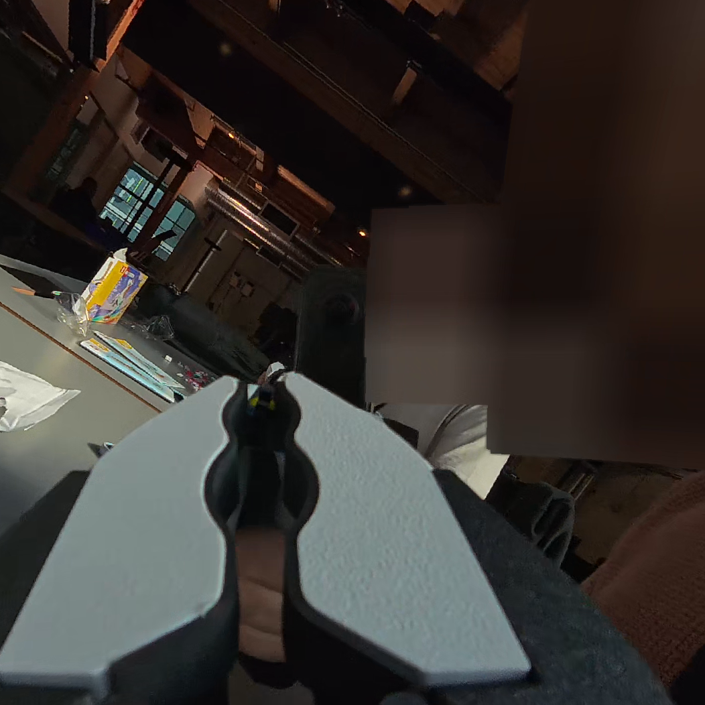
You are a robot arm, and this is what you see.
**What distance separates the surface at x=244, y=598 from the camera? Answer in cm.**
20.8 centimetres

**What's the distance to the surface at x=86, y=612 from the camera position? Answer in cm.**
6.1 centimetres

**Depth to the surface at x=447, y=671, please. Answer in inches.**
2.4 inches

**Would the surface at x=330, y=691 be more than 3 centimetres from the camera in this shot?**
yes

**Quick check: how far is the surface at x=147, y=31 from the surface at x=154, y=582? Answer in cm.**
602.1 centimetres

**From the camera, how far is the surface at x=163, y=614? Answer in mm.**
63 millimetres

